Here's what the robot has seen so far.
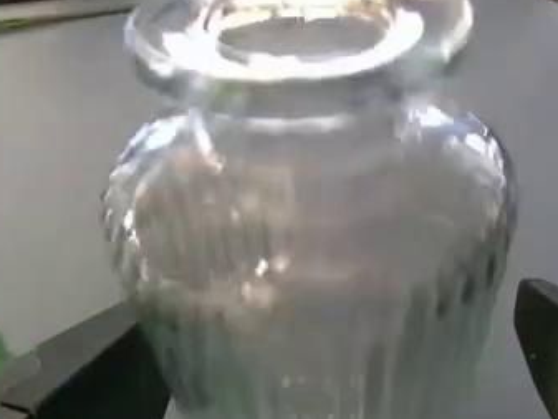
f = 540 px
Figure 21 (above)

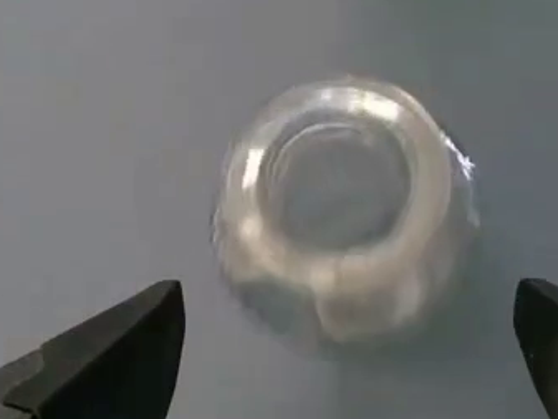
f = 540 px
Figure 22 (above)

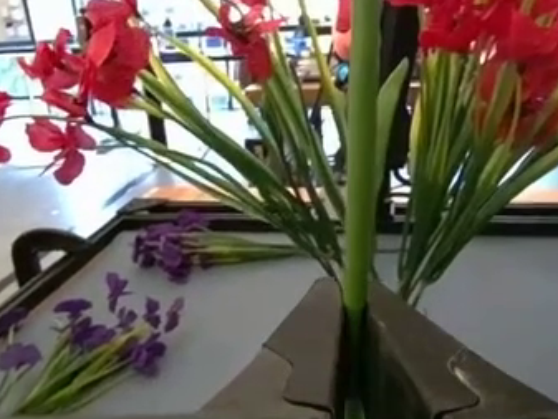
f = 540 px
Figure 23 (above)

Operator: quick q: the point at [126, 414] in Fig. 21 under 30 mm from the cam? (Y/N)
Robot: N
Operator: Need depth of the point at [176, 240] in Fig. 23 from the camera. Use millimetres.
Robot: 667 mm
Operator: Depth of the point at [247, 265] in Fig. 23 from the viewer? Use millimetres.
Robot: 665 mm
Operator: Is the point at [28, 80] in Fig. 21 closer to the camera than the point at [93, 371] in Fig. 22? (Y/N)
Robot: N
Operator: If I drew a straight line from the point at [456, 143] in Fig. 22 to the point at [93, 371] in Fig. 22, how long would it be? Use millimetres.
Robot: 177 mm
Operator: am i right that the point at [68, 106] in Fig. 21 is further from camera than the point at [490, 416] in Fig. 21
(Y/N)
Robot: Y
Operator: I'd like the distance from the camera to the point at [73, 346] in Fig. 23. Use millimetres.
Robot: 483 mm
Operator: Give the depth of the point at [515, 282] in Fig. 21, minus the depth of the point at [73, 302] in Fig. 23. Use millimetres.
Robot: -343 mm
